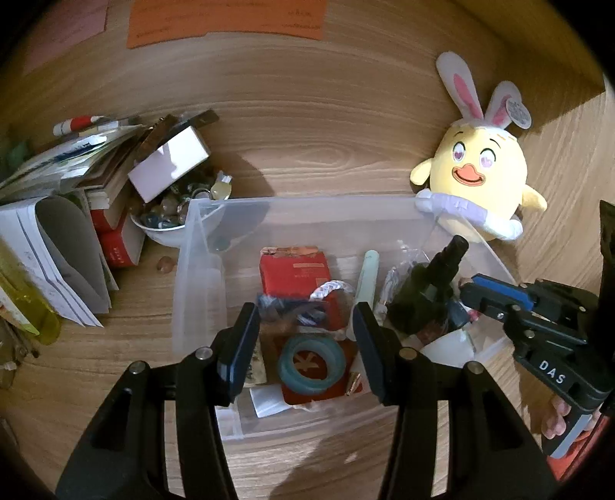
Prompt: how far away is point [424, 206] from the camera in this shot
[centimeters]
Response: It's 22.7 centimeters away.

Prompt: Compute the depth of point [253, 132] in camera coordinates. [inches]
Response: Somewhere near 9.5 inches.

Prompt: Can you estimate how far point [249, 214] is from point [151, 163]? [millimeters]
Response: 100 millimeters

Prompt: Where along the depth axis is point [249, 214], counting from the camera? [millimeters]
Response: I'd say 179 millimeters.

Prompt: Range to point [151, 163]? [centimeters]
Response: Its depth is about 15.9 centimeters.

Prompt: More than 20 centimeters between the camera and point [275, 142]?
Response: yes

